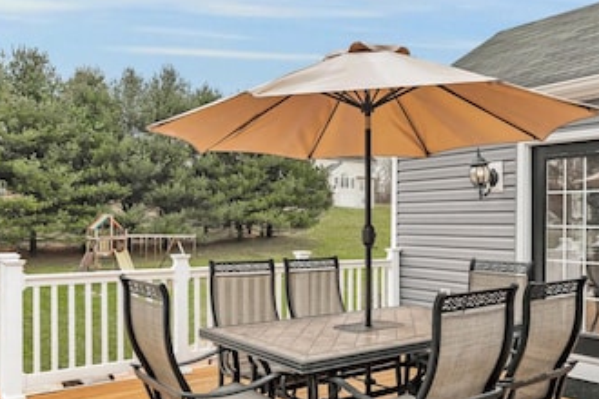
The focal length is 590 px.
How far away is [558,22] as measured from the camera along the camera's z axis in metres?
7.16

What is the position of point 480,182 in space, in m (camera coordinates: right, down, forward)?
(1.83, -0.18, 5.86)

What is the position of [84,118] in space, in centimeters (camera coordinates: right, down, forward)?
(-795, -300, 2216)

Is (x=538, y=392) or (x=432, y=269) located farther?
(x=432, y=269)

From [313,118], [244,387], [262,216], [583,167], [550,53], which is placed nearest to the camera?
[244,387]

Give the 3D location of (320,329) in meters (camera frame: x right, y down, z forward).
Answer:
(0.13, 0.76, 3.42)

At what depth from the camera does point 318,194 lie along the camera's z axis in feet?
76.2

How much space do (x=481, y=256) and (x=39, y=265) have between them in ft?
63.0

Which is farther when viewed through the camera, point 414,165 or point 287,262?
point 414,165

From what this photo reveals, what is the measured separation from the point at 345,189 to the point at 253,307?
2111 cm

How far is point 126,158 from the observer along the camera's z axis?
22051 millimetres

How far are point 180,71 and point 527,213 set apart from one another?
818 inches

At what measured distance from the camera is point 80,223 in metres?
21.3

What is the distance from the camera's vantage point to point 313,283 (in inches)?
171

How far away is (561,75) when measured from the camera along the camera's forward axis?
534 cm

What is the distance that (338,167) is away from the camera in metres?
25.4

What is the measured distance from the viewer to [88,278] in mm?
4641

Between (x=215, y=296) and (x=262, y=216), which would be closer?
(x=215, y=296)

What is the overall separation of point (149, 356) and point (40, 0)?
22428 mm

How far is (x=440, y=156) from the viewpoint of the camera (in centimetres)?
655

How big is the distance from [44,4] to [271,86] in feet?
73.4

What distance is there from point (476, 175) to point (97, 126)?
19.0 m

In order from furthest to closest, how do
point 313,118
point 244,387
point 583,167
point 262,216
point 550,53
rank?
point 262,216
point 550,53
point 583,167
point 313,118
point 244,387
